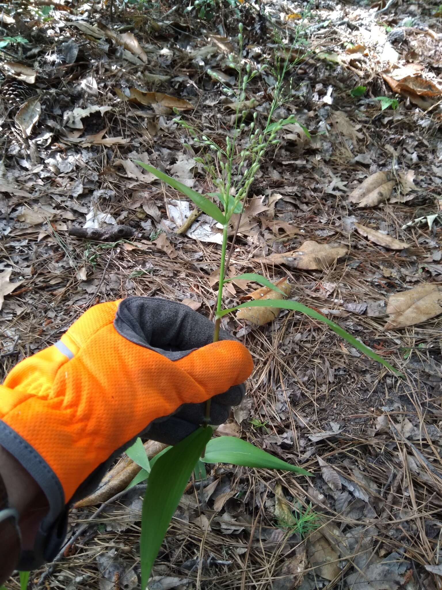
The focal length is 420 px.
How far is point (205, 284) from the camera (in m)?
0.583
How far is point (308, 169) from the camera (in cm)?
75.7
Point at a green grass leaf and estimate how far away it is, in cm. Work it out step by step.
Pixel: (316, 317)
Edges: (222, 310), (402, 375)
Apparent span = sqrt((402 - 222)^2 + (375 - 310)^2) = 191 px
Physical span: about 13.2 cm
Depth = focal length * physical span / apparent span = 420 * 13.2 / 191 = 29.0 cm
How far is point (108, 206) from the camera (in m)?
0.650
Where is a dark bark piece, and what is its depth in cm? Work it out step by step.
Pixel: (102, 233)
Edges: (68, 233), (134, 232)
Apparent span = sqrt((134 - 68)^2 + (233 - 232)^2) = 66 px
Physical span: about 9.5 cm
Depth = focal length * physical span / apparent span = 420 * 9.5 / 66 = 60.5 cm
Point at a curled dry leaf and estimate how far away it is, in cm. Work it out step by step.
Pixel: (308, 256)
Edges: (255, 261), (348, 252)
Apparent span = sqrt((348 - 255)^2 + (261 - 252)^2) = 93 px
Physical span: about 13.4 cm
Depth = focal length * physical span / apparent span = 420 * 13.4 / 93 = 60.5 cm
